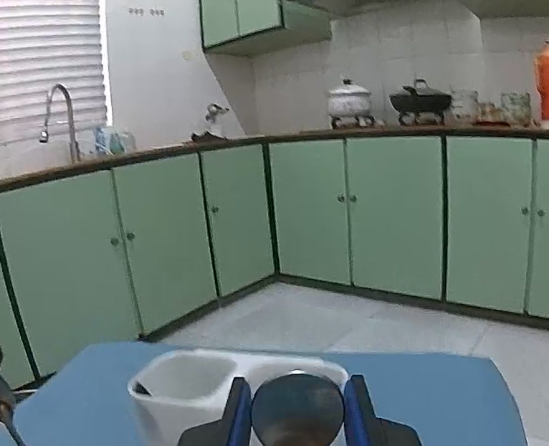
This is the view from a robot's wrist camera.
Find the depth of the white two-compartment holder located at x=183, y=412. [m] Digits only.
0.26
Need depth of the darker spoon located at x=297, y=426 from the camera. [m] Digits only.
0.10
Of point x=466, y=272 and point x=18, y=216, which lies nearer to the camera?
point x=18, y=216
